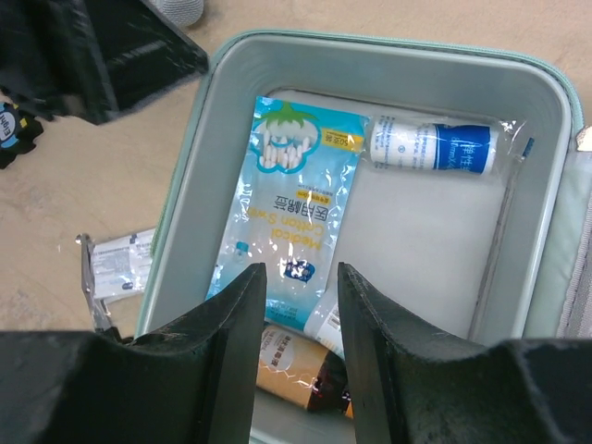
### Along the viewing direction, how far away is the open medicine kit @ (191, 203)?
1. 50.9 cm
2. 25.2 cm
2.

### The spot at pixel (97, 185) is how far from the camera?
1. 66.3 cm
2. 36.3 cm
2.

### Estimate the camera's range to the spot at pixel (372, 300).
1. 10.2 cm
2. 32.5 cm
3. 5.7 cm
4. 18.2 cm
1.

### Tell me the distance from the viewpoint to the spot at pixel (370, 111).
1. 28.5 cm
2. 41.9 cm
1.

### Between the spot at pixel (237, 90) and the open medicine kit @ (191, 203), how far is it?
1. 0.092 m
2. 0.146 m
1.

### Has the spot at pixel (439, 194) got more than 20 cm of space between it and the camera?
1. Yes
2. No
1.

